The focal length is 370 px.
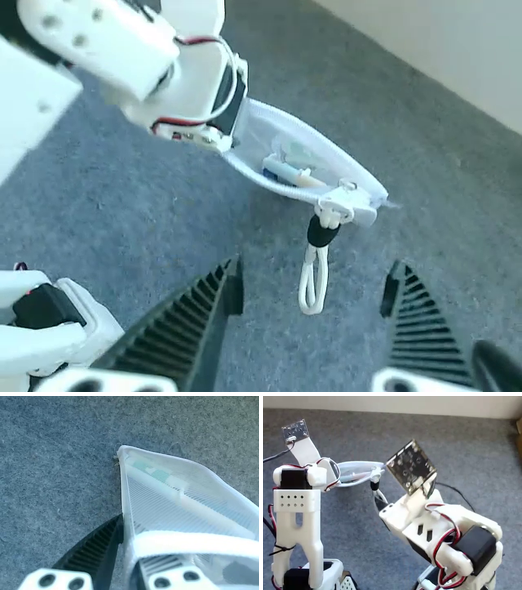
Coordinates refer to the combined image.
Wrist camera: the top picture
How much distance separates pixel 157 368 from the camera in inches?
3.22

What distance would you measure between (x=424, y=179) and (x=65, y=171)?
1.401ft

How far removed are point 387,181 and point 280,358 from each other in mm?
235

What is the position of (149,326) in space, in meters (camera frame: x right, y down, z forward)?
(-0.030, 0.032, 0.091)

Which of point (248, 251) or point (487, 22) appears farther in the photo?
point (487, 22)

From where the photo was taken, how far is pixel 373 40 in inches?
22.47

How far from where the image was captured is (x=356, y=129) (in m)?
0.480

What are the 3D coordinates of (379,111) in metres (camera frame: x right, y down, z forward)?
(0.148, -0.116, 0.497)

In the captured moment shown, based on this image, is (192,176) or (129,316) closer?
(129,316)

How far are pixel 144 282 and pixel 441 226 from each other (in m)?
0.325

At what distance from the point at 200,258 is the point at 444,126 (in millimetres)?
357

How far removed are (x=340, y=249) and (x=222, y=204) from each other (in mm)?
141

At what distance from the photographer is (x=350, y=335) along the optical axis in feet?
1.148

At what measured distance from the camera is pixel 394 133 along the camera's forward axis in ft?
1.571

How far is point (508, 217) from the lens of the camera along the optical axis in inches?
16.64

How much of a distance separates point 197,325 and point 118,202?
0.353 metres

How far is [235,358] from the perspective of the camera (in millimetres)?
337

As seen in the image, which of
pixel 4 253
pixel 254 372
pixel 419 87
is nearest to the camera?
pixel 254 372

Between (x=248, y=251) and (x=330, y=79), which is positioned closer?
(x=248, y=251)

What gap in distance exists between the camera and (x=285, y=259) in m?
0.386

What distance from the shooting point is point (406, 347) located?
8.3 cm

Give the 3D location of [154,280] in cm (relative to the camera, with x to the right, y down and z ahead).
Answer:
(-11.6, 8.4, 37.0)

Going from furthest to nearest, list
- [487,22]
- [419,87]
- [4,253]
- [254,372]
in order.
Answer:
[419,87]
[487,22]
[4,253]
[254,372]
